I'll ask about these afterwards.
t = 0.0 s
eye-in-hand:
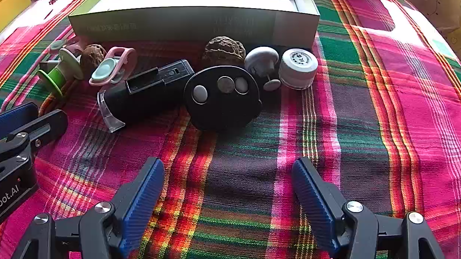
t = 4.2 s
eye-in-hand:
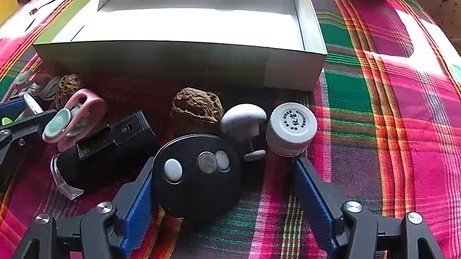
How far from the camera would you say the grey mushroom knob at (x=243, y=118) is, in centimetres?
11.8
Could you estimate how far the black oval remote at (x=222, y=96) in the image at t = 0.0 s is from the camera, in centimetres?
13.6
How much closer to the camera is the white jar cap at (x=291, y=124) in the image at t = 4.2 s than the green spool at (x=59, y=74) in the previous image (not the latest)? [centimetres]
2.6
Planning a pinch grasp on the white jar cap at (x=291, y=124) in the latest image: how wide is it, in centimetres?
2.6
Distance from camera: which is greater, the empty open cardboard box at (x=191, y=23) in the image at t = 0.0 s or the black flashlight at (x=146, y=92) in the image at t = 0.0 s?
empty open cardboard box
